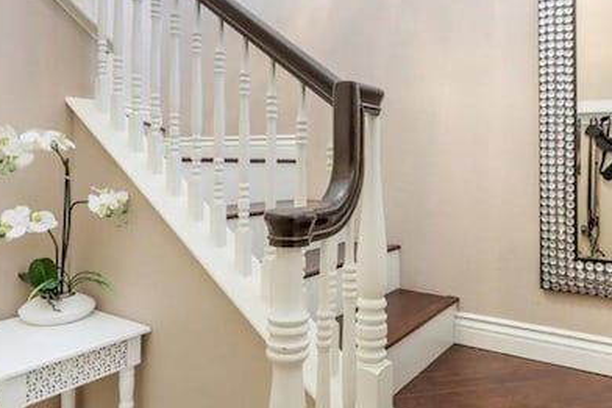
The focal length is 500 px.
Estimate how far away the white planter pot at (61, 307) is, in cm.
170.7
